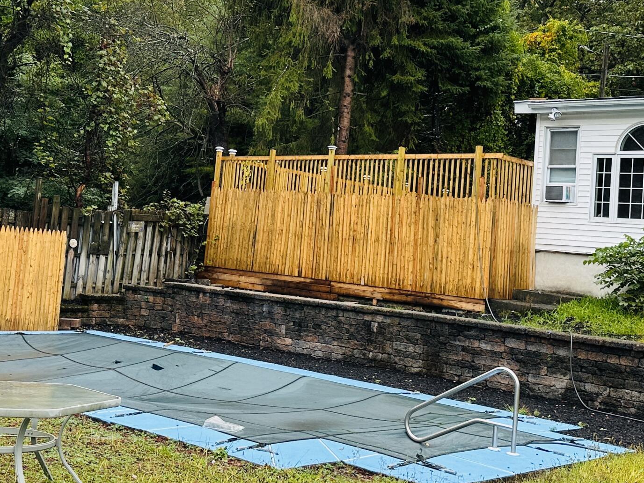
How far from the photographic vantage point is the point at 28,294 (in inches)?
485

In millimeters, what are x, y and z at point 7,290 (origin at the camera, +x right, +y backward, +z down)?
(-4378, -12040, 664)

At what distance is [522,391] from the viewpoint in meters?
10.5

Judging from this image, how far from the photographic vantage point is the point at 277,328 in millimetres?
12824

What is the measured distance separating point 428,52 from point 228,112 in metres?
4.79

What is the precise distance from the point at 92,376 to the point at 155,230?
519 cm

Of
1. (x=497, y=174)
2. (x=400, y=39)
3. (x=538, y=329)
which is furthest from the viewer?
(x=400, y=39)

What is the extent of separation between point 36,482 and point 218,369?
471 cm

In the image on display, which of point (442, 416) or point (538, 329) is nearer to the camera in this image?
point (442, 416)

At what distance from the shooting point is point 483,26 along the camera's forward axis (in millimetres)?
19099

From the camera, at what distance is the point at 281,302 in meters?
12.8

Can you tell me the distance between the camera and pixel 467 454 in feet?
23.3

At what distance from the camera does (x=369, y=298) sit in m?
13.0

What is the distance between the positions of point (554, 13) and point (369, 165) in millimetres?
15981

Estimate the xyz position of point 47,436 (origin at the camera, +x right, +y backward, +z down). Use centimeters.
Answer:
(-206, -661, 145)

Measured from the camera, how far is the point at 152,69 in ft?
62.6

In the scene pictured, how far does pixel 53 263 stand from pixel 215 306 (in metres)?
2.53

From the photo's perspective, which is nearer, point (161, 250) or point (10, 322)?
point (10, 322)

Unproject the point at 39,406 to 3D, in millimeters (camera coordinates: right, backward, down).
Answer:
(-1534, -4762, 886)

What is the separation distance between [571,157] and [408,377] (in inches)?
210

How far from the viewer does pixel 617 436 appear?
8.66 metres

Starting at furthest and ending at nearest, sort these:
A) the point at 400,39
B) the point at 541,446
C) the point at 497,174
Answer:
the point at 400,39 > the point at 497,174 > the point at 541,446
